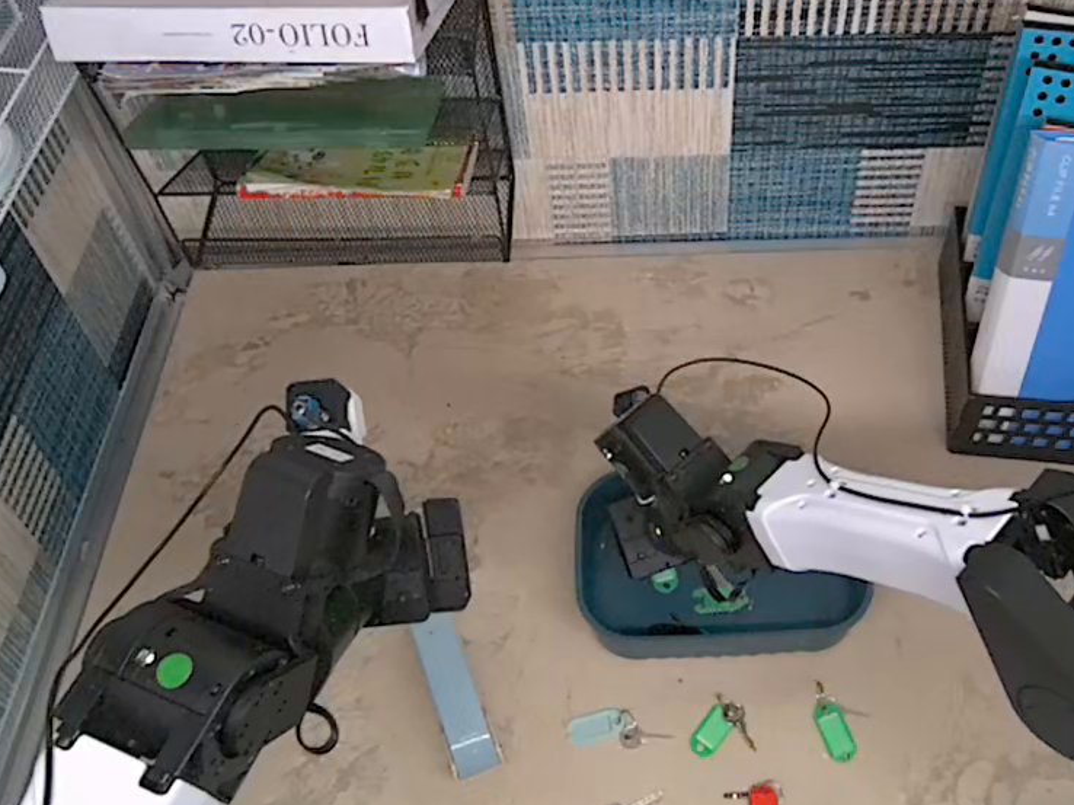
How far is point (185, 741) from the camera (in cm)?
45.4
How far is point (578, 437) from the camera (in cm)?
107.9
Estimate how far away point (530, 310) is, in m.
1.189
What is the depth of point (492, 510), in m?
1.034
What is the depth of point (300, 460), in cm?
52.8
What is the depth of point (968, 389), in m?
1.009
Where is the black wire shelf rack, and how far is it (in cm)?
(249, 163), 103.3 cm
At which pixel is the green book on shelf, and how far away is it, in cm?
(377, 111), 103.4 cm
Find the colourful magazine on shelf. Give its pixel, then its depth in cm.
(370, 169), 102.2 cm
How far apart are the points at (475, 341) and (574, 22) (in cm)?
33.9
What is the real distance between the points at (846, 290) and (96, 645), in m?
0.861
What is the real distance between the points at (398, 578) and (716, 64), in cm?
65.4
